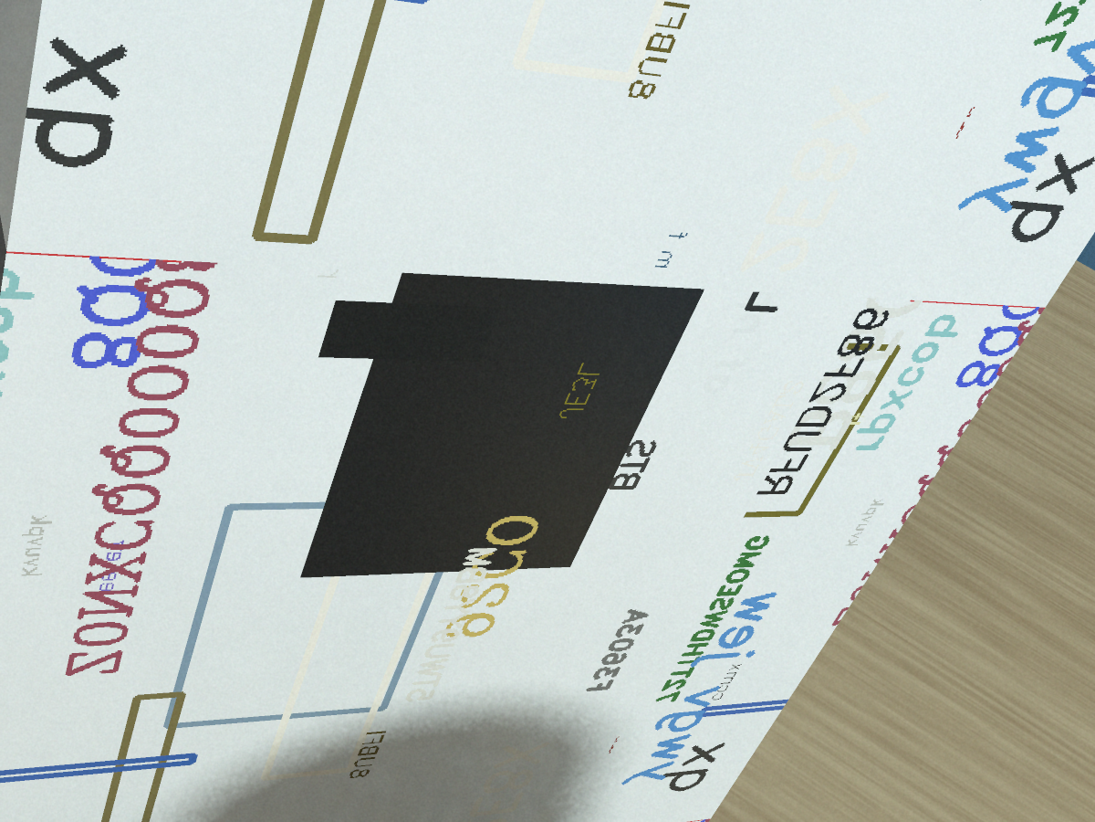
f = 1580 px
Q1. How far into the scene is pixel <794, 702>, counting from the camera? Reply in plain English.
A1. The camera sees pixel <794, 702> at a depth of 394 millimeters.

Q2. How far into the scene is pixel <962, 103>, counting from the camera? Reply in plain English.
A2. The camera sees pixel <962, 103> at a depth of 202 millimeters.

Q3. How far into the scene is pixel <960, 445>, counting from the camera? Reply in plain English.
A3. The camera sees pixel <960, 445> at a depth of 507 millimeters.

